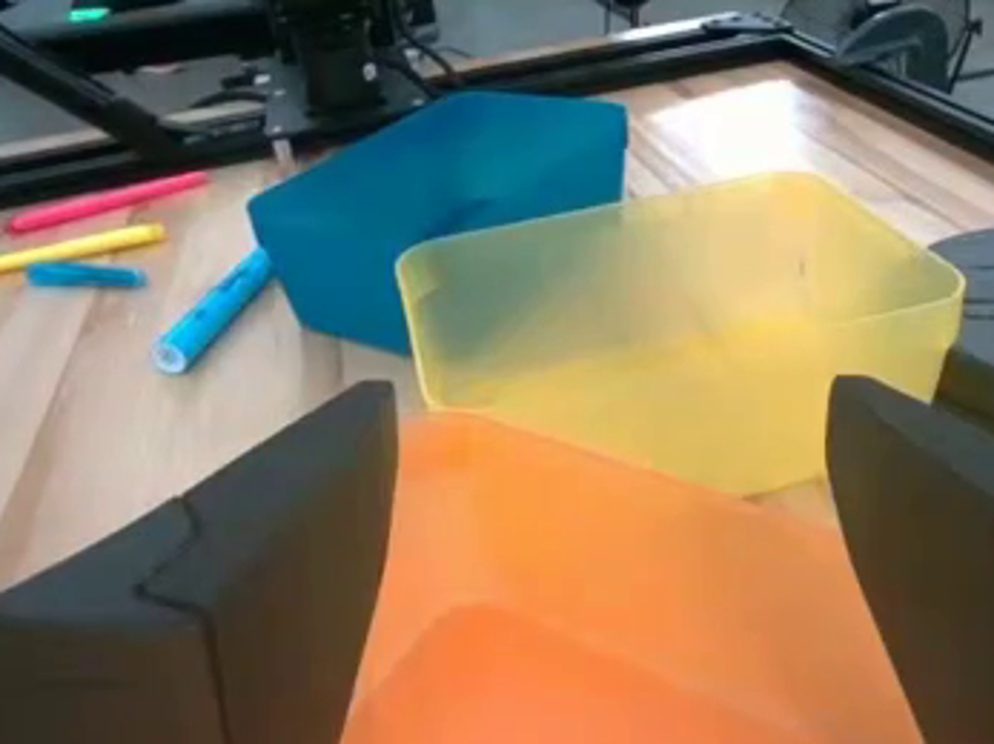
If the wrist camera were remounted upside down, on which side of the gripper would the blue marker @ (210, 319) show up in its photos, left or right? Answer in JSON. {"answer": "right"}
Suppose the picture is rotated 360 degrees. Which side of the gripper would the blue marker @ (210, 319) then be on, right or left? Answer in JSON. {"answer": "left"}
